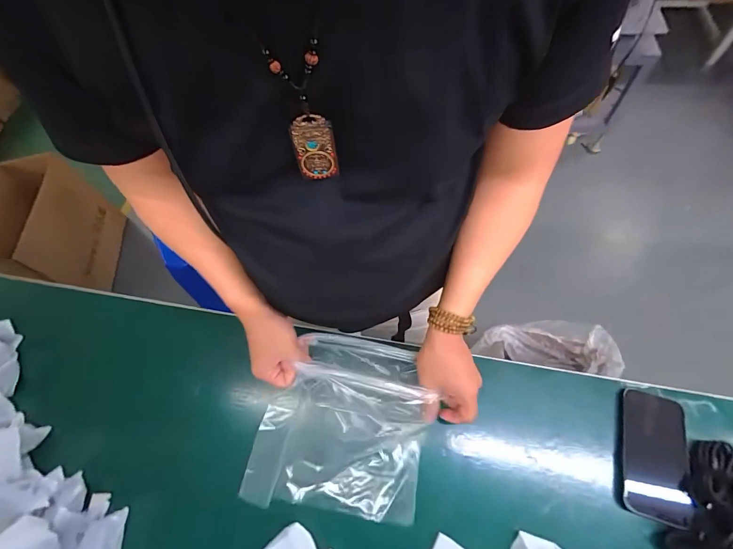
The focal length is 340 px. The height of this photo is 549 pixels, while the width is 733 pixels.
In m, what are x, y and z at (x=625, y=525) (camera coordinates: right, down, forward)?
(0.319, 0.310, 0.414)

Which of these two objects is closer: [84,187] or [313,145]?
[313,145]

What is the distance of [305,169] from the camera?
10.46 inches

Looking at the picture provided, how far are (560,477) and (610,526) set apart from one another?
0.227 feet

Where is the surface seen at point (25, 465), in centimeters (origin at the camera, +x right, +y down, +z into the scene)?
(-47.8, 26.7, 47.1)

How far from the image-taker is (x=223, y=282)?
410 mm

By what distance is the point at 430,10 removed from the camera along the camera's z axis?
177mm

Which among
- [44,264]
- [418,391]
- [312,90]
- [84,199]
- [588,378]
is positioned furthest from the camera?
[84,199]

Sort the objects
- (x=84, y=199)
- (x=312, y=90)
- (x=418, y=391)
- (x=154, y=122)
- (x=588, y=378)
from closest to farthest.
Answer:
(x=312, y=90)
(x=154, y=122)
(x=418, y=391)
(x=588, y=378)
(x=84, y=199)

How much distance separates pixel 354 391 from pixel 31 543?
40.0 cm

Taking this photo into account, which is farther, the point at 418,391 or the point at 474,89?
the point at 418,391

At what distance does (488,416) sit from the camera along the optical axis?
476 mm

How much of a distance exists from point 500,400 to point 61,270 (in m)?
1.518

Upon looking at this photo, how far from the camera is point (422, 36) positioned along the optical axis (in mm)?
186

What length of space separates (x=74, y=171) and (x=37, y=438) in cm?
127.1

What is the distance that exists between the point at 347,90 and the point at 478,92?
0.087m

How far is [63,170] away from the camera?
1309mm

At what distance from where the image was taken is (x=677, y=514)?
0.404 meters

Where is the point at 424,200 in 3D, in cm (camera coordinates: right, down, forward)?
(5.0, -6.4, 29.4)

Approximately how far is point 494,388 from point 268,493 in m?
0.334

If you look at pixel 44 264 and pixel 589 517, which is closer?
pixel 589 517

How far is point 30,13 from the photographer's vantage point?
0.613ft

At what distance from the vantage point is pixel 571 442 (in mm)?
457
